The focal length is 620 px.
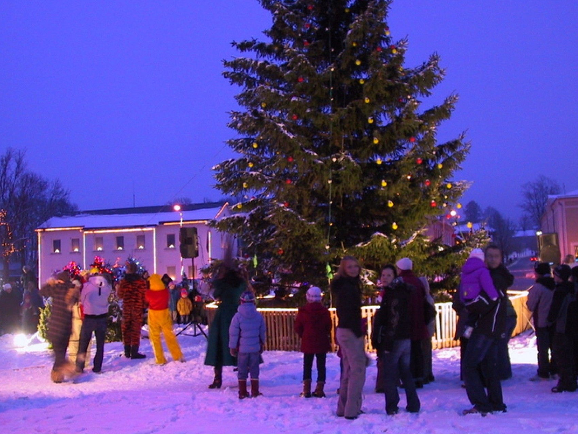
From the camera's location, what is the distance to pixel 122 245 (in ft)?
180

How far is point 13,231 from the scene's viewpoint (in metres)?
47.8

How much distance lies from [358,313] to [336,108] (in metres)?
8.55

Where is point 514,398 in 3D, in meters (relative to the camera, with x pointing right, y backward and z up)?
(2.87, -7.76, -2.31)

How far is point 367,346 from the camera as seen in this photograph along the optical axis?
13360 millimetres

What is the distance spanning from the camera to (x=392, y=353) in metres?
7.14

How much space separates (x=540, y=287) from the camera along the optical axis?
29.9 feet

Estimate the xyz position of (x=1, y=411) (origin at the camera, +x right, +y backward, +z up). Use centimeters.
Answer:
(-389, -838, -264)

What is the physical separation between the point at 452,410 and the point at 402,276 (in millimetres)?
2131

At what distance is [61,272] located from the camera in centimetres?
1123

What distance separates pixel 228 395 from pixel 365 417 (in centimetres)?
279

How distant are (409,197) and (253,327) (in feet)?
23.0

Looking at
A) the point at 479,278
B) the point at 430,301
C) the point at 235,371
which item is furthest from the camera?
the point at 235,371

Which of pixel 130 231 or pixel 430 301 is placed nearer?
pixel 430 301

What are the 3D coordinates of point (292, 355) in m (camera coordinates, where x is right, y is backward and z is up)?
(0.08, -13.02, -2.94)

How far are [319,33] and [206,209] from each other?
1594 inches

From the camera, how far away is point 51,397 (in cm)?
941

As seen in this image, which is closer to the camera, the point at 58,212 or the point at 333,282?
the point at 333,282

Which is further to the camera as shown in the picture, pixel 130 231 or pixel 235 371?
pixel 130 231

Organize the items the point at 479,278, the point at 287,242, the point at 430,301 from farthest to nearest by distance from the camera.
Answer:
the point at 287,242 → the point at 430,301 → the point at 479,278

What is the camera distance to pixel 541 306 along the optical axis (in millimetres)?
9020

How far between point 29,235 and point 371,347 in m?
50.7

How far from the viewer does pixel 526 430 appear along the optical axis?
5988mm
